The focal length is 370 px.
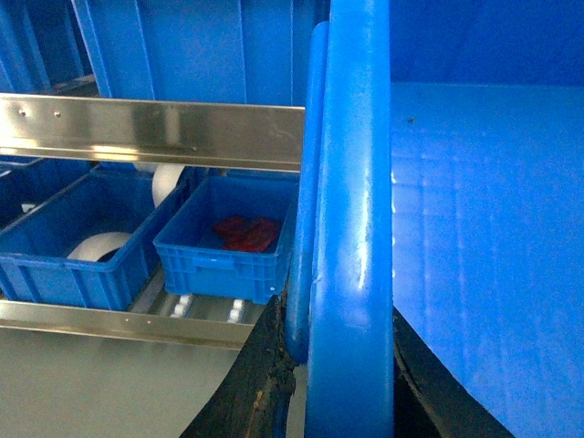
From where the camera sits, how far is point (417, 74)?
268mm

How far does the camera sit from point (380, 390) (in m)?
0.064

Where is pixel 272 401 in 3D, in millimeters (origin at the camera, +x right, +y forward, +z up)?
(-6, 78, -37)

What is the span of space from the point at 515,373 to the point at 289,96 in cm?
42.1

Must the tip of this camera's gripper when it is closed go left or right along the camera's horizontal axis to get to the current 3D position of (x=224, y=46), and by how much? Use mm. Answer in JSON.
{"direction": "left", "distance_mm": 106}

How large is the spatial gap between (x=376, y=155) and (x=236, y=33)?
17.68 inches

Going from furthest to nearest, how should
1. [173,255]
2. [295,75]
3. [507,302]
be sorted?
[173,255] > [295,75] > [507,302]

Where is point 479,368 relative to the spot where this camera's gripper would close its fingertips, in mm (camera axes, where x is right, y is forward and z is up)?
(95, 111, -59)

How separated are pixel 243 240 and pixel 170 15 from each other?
728mm

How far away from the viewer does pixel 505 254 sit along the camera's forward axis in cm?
23.5

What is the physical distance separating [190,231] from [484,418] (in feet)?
3.446

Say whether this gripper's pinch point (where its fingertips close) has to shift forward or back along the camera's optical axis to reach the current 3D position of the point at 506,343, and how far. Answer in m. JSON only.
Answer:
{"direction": "forward", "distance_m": 0.119}

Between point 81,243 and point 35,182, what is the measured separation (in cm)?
36.8

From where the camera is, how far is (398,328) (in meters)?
0.084

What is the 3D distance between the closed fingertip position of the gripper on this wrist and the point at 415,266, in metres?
0.152

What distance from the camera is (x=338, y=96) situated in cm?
9.1

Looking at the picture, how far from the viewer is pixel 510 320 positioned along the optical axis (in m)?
0.223

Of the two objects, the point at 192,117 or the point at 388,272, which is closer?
the point at 388,272

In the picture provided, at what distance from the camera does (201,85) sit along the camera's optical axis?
50.8 centimetres

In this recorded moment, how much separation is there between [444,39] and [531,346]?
200 millimetres

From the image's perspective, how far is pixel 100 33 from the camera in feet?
1.567

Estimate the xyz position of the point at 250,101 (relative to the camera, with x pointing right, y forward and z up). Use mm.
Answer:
(-71, 517, 176)

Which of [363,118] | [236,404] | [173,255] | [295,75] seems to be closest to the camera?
[236,404]

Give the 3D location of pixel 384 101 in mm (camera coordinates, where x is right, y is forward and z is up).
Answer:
(21, 90, 31)

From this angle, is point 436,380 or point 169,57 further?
point 169,57

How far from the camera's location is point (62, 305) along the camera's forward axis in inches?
35.62

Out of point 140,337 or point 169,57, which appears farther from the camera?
point 140,337
